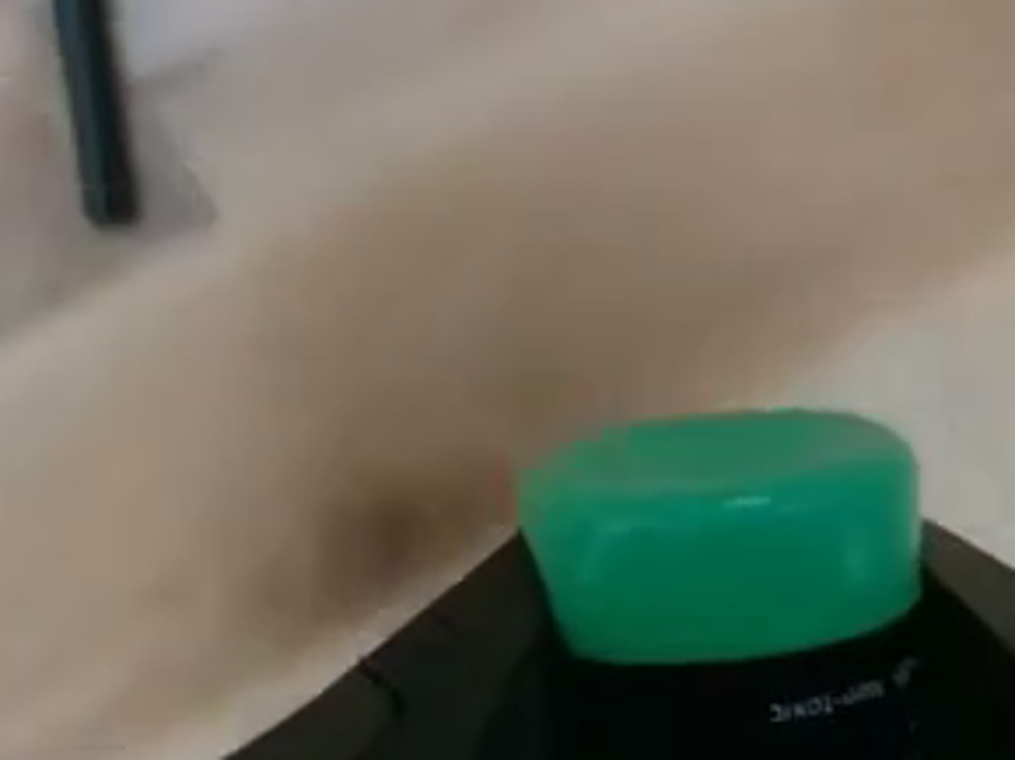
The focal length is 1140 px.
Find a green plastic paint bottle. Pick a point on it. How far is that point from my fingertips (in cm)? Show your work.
Where the fingertips would meet: pixel (742, 580), depth ~ 11.0 cm
Green plastic paint bottle: pixel (719, 527), depth ~ 7.9 cm
Forward = object depth - fingertip depth = 7.9 - 11.0 = -3.1 cm
Right of the fingertips ~ -0.4 cm
Down from the fingertips ~ -0.9 cm
Distance = sqrt(forward**2 + right**2 + down**2) = sqrt((-3.1)**2 + (-0.4)**2 + (-0.9)**2) = 3.3 cm
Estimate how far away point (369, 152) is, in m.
0.113
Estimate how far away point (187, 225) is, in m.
0.110
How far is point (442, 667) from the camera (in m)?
0.074
